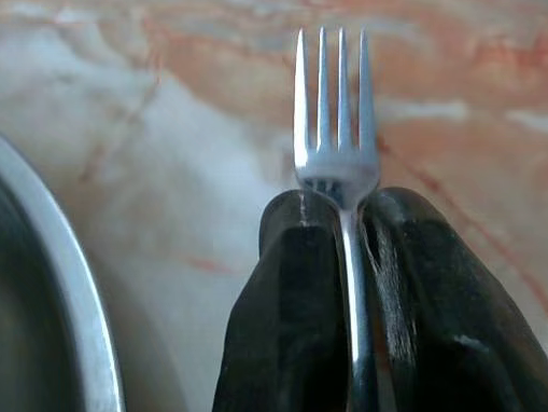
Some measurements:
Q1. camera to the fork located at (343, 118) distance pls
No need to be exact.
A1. about 14 cm

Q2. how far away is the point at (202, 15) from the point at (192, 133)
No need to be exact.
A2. about 6 cm

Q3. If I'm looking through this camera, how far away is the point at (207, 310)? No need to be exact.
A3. about 10 cm

